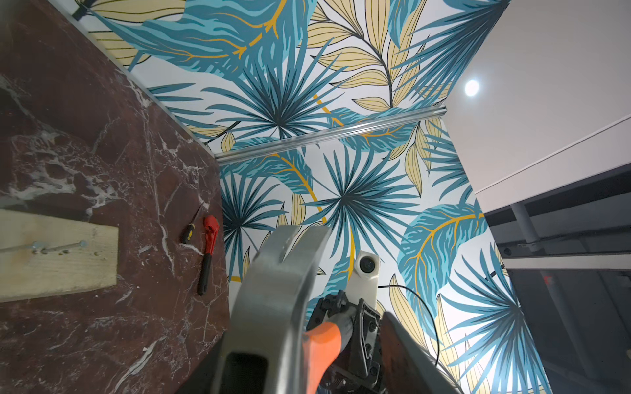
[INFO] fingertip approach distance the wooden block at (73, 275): 0.136 m
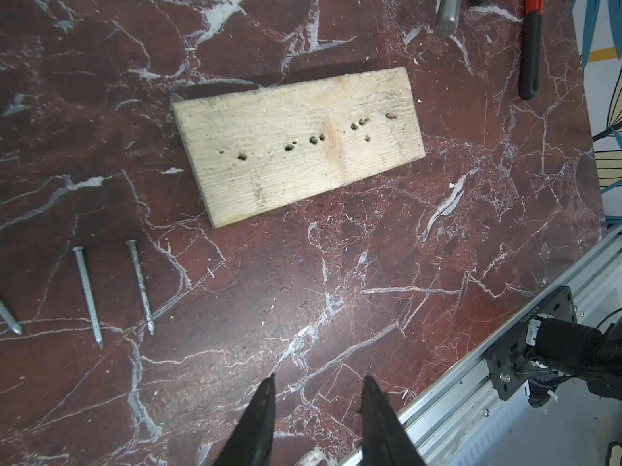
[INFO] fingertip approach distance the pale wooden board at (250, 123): 0.141 m
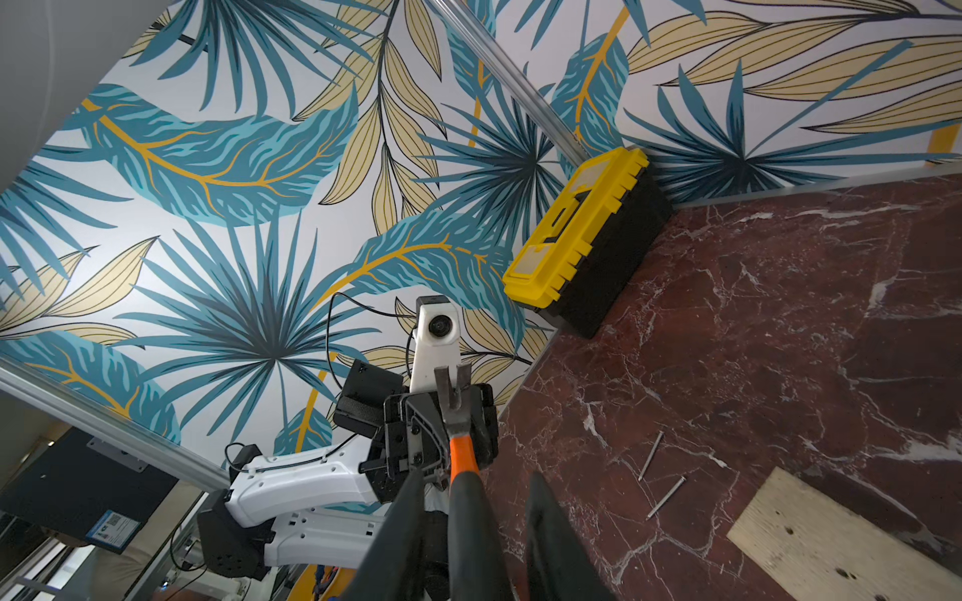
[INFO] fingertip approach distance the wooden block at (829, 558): 0.092 m
